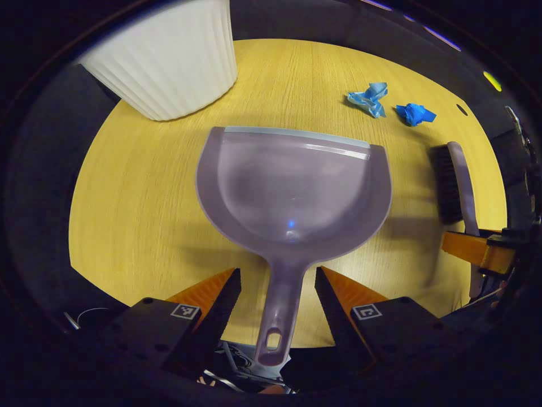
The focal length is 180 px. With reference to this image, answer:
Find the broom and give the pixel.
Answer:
(454, 181)

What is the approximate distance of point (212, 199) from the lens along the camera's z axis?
0.527ft

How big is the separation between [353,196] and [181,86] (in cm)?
24.4

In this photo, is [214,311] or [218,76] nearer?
[214,311]

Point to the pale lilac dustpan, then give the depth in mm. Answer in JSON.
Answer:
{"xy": [291, 186], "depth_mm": 187}

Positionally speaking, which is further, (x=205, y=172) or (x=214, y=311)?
(x=205, y=172)

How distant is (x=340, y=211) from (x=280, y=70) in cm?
28.4

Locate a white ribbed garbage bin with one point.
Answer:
[164, 56]

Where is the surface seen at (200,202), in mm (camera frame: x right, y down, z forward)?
(-57, -1, 138)

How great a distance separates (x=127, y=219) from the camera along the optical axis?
18.5cm

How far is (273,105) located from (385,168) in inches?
6.70

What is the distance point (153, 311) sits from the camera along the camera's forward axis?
61 mm

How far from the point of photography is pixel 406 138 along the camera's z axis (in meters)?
0.205

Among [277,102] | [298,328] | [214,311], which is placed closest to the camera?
[214,311]

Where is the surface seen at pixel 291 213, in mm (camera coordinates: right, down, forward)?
(21, 12, 181)

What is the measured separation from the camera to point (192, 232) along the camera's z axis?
0.183 metres

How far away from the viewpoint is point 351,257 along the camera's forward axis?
17.5cm

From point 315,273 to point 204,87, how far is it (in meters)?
0.278

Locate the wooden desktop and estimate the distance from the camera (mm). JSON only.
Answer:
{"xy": [141, 186], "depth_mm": 193}

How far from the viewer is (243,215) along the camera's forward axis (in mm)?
181

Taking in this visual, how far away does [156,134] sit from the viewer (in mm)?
207
